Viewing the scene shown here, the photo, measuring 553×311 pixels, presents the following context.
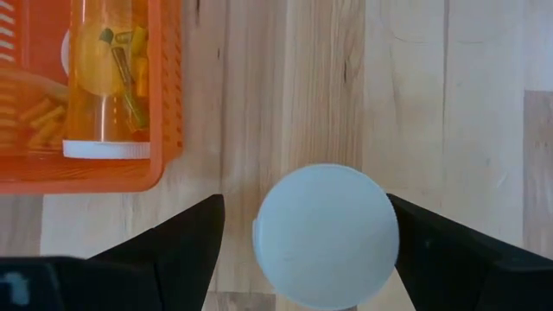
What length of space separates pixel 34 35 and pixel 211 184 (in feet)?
0.421

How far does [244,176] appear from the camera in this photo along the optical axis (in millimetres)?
152

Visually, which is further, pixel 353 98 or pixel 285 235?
pixel 353 98

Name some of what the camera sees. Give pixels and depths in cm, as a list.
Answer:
- white cap (327,235): 8.5 cm

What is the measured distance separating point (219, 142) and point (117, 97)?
53 mm

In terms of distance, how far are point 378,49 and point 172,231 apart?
140 mm

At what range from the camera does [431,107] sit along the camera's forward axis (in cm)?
15.2

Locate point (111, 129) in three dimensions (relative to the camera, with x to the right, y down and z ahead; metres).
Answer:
(-0.075, -0.013, 0.126)

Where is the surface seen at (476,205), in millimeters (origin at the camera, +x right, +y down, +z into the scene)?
(106, 25, 149)

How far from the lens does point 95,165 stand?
0.122 metres

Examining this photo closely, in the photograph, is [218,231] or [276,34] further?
[276,34]

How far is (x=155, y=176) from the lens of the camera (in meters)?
0.095

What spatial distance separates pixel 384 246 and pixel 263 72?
4.29 inches

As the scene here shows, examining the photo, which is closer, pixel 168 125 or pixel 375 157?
pixel 168 125

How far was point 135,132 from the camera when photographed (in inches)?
5.16

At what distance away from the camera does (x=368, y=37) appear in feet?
0.504

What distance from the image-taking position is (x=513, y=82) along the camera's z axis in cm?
15.1

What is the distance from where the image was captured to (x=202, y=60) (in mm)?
155
